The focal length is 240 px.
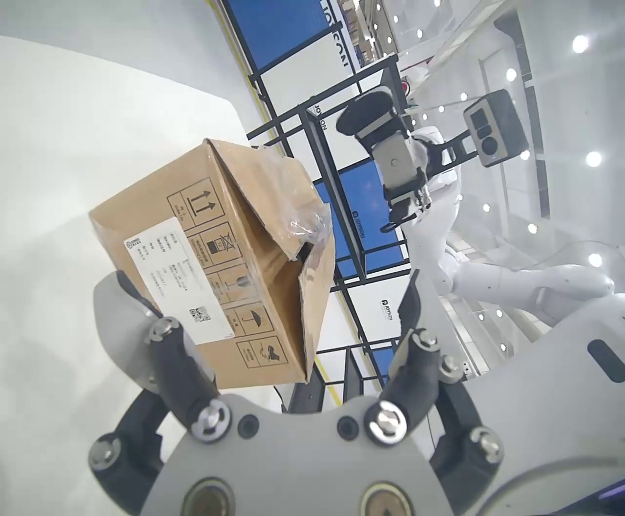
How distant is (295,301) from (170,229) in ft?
0.447

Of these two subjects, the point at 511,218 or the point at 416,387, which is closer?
the point at 416,387

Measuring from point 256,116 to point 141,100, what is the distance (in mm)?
2555

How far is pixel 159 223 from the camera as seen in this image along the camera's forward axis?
20.5 cm

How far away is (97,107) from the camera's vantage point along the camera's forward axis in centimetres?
26.0

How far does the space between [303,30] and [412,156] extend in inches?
120.18

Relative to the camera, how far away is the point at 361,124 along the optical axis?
0.818 ft

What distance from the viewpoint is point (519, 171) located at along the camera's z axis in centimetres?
367.2

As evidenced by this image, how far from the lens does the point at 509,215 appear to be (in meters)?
4.090

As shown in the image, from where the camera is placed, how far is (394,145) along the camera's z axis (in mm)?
266

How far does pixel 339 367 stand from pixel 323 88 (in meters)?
3.033

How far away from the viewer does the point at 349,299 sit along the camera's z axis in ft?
10.982

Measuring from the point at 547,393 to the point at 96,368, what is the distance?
0.540m

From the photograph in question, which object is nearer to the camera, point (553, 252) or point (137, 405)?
point (137, 405)

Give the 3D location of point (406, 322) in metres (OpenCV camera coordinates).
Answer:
(0.048, 0.027, 0.104)

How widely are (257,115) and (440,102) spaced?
12.858 feet

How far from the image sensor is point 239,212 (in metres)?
0.190

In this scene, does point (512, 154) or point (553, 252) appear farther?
point (553, 252)

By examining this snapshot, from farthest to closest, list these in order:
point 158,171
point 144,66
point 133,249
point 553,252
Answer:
point 553,252 → point 144,66 → point 133,249 → point 158,171

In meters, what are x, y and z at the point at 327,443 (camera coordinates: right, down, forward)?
(0.007, 0.041, 0.052)

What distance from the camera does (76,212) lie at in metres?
0.215

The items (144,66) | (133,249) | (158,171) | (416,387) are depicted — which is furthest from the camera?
(144,66)

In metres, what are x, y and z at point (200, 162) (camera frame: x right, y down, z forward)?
(-0.076, -0.077, 0.179)
